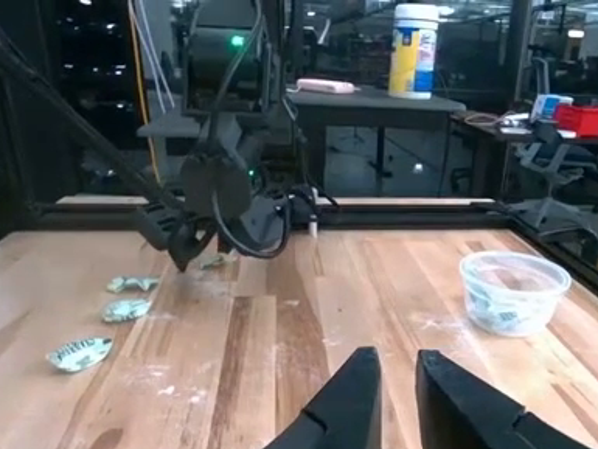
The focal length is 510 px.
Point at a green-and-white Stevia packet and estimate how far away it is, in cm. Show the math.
Position in the image: (79, 355)
Endpoints: (56, 366), (110, 339)
Size in the image = √((110 - 56)² + (366 - 339)²) = 60 px
Real size ≈ 4.8 cm
Distance from the camera = focal length · real size / size in the image = 510 · 4.8 / 60 = 40.8 cm
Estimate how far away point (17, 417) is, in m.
0.350
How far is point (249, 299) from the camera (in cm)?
53.4
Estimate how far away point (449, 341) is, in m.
0.474
